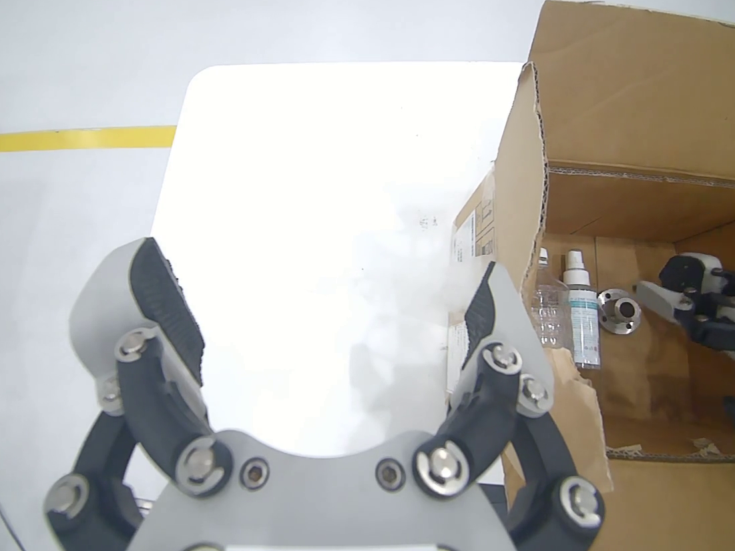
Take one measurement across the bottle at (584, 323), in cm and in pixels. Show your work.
Actual size ≈ 13.9 cm
Endpoints: (575, 250), (590, 368)
Apparent size = sqrt((590 - 575)^2 + (368 - 250)^2) = 119 px
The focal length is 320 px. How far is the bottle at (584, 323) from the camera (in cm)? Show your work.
Depth = focal length * actual size / apparent size = 320 * 13.9 / 119 = 37.4 cm
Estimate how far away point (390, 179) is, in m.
0.466
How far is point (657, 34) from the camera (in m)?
0.209
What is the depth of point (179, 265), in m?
0.462
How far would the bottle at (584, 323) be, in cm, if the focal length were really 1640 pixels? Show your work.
Depth = focal length * actual size / apparent size = 1640 * 13.9 / 119 = 191.6 cm
